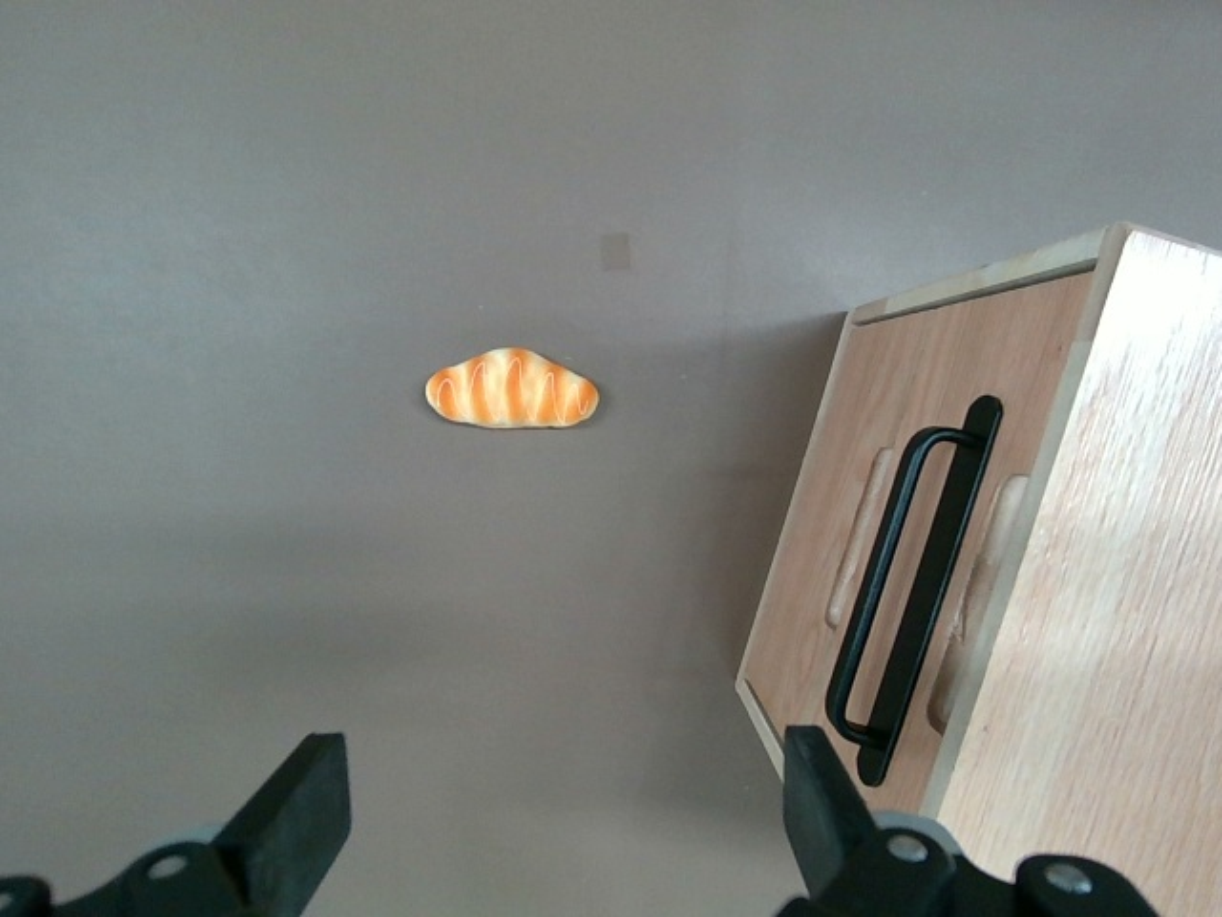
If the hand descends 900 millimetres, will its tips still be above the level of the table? nope
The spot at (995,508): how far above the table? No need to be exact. Its height is 286 millimetres.
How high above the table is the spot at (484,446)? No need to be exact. It's 0 millimetres up.
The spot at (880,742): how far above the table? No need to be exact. Its height is 273 millimetres.
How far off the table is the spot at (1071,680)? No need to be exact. Its height is 326 millimetres.
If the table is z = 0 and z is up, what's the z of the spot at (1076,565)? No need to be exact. Its height is 326 millimetres.
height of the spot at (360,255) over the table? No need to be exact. It's 0 millimetres up.
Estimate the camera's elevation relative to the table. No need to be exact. The camera is at 619 millimetres.
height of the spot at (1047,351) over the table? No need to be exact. Its height is 290 millimetres.
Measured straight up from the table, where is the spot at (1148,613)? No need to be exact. It's 326 millimetres up.
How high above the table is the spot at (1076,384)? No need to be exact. Its height is 323 millimetres.
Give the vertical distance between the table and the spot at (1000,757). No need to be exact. It's 327 millimetres up.
